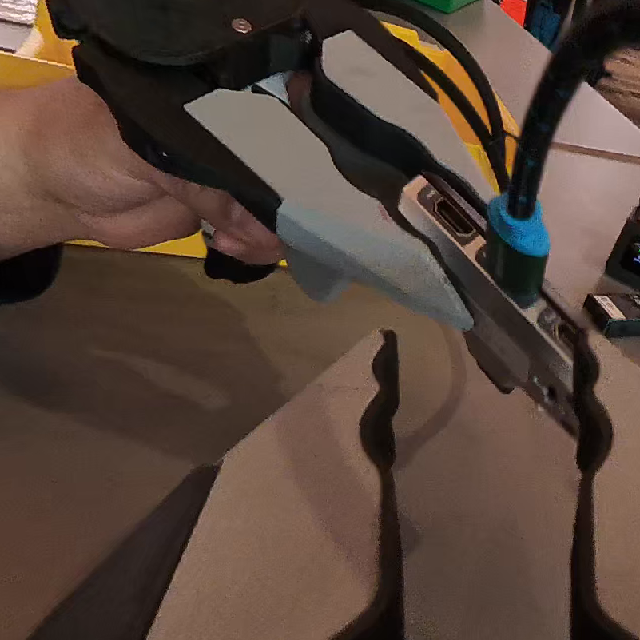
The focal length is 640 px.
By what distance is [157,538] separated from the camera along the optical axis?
0.087m

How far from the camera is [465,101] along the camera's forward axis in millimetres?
442

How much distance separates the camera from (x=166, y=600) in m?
0.077

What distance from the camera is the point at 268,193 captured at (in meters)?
0.196

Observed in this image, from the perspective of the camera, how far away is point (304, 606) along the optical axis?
7.2cm

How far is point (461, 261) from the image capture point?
0.187 m

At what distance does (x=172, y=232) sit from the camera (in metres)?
0.289

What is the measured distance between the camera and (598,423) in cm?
9.4

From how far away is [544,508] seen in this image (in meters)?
0.290
